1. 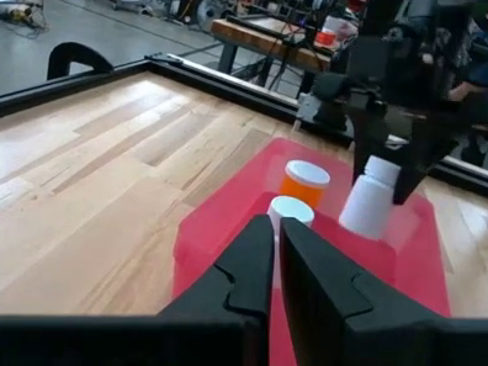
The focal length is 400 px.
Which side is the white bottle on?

Right.

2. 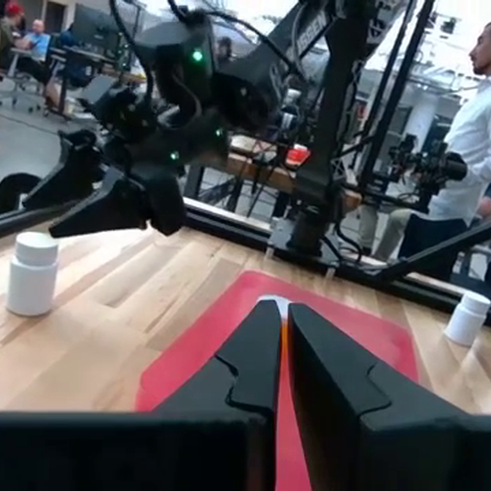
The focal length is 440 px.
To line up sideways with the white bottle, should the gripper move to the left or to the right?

Left.

